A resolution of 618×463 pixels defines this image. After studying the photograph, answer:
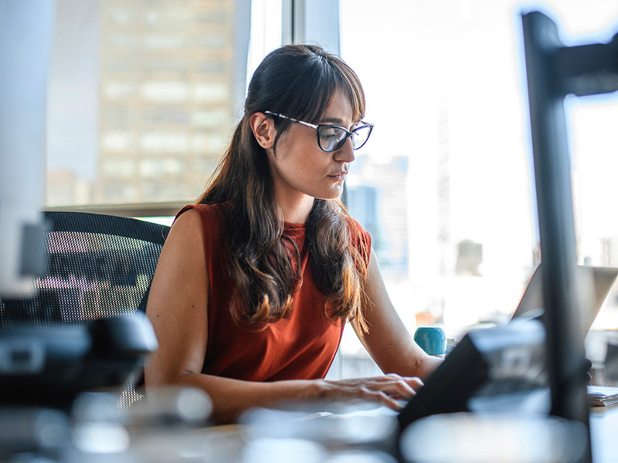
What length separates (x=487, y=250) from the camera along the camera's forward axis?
1717 millimetres

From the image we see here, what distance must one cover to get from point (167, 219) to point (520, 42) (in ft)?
5.60

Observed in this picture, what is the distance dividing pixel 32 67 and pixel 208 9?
6.26 ft

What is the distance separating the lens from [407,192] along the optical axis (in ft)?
6.15

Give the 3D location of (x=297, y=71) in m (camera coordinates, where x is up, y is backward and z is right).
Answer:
(0.36, -1.33, -0.03)

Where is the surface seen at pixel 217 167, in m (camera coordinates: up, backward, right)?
(0.17, -1.53, -0.24)

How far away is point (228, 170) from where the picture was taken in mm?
1473

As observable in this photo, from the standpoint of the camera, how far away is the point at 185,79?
7.30 ft

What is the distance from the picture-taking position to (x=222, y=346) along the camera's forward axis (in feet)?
4.06

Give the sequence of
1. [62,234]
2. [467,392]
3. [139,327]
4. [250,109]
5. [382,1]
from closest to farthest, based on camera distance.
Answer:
[139,327], [467,392], [62,234], [250,109], [382,1]

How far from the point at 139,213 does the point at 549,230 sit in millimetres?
1827

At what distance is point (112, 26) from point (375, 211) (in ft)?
4.15

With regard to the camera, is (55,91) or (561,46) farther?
(55,91)

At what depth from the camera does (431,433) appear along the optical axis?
418 millimetres

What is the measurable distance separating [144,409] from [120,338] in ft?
0.16

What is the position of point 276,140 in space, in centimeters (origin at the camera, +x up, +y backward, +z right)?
(21, -138, -7)

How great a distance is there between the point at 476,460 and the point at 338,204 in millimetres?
1213

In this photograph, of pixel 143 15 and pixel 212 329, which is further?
pixel 143 15

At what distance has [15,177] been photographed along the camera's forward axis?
0.36m

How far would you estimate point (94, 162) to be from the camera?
2.20 m

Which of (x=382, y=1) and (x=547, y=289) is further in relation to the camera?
(x=382, y=1)

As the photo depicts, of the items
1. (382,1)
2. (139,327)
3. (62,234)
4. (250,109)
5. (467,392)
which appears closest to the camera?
(139,327)

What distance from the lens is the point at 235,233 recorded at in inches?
50.8
